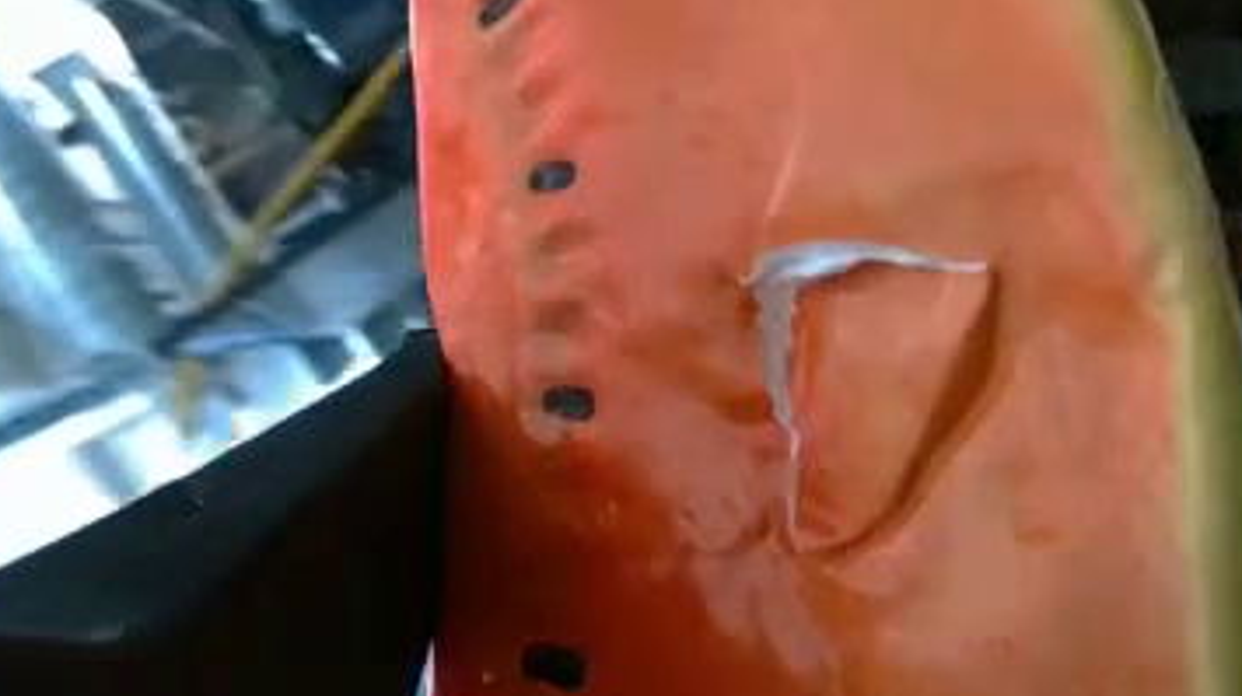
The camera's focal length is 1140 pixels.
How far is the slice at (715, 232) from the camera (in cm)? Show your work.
Physical size ≈ 6.1 cm
Opposite edges: (425, 241), (1215, 217)
Apparent size = √((1215 − 425)² + (241 − 217)²) = 790 px
Distance = focal length × physical size ÷ apparent size = 1140 × 6.1 ÷ 790 = 8.8 cm
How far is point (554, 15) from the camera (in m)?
0.092
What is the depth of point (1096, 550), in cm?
7.2
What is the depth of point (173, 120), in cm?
464.6
